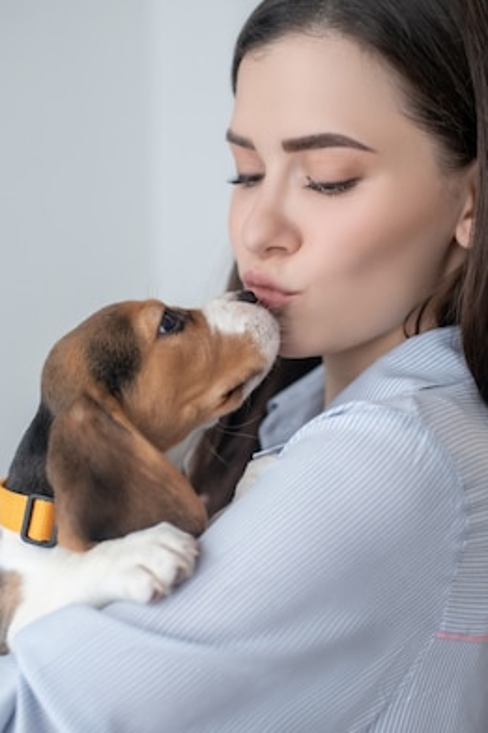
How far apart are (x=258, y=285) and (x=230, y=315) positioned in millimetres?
76

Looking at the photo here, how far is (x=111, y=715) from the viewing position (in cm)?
69

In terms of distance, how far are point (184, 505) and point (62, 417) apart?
6.7 inches

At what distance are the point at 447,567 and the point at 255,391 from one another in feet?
2.00

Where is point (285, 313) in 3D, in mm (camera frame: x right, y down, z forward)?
(44, -57, 1119)

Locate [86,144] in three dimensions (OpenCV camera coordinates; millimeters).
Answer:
(-232, -325, 1537)

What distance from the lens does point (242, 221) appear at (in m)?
1.07

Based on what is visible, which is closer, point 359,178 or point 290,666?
point 290,666

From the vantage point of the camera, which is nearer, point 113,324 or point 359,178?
point 359,178

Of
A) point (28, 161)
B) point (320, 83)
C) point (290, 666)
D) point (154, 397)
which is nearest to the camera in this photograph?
point (290, 666)

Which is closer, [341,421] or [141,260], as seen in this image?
[341,421]

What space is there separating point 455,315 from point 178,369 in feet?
1.10

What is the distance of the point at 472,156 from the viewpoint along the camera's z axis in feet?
3.60

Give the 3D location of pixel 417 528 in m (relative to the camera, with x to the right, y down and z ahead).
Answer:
(0.14, 0.13, 0.82)

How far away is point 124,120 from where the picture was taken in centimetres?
160

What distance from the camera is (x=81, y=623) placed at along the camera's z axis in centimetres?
72

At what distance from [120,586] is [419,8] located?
0.65 metres

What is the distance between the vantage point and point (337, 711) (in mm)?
804

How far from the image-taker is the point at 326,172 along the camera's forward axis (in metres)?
0.99

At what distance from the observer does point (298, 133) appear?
0.98 m

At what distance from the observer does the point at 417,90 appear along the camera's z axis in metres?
1.03

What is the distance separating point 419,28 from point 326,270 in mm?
256

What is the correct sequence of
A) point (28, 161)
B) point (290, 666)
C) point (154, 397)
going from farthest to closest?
point (28, 161) > point (154, 397) > point (290, 666)
